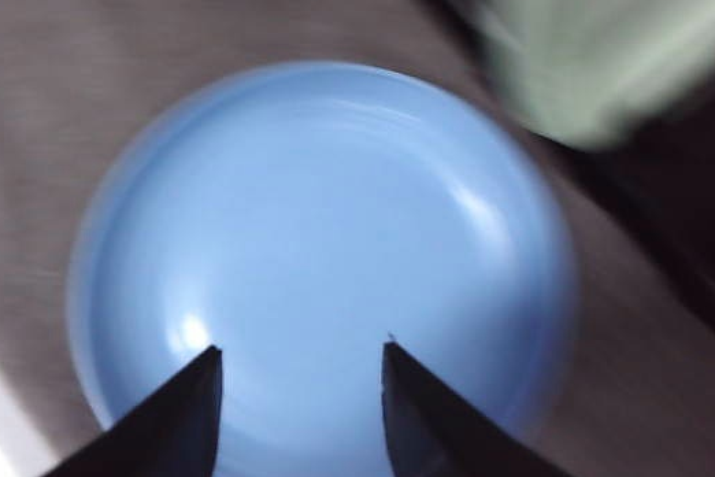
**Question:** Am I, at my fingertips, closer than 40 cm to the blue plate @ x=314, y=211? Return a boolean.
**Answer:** true

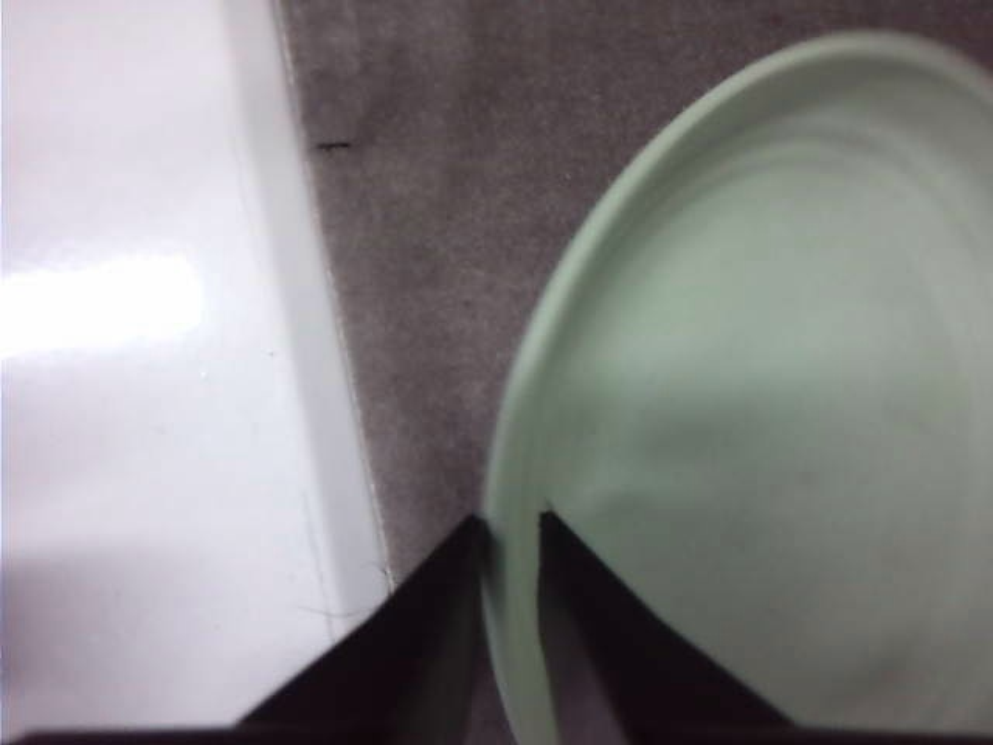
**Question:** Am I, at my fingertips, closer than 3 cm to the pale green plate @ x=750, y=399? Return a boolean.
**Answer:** false

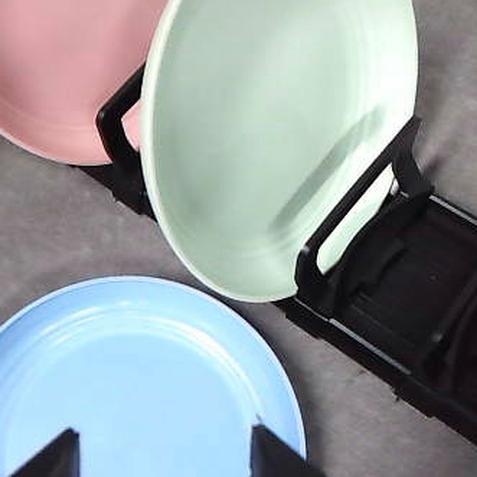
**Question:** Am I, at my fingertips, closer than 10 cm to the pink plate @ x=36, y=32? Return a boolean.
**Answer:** false

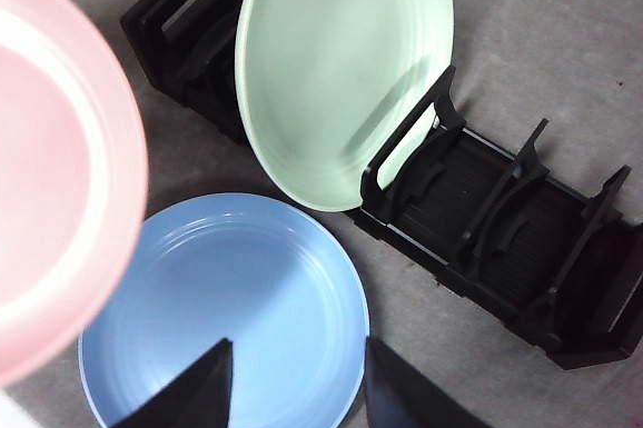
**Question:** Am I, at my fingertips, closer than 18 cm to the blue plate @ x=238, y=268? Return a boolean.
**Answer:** false

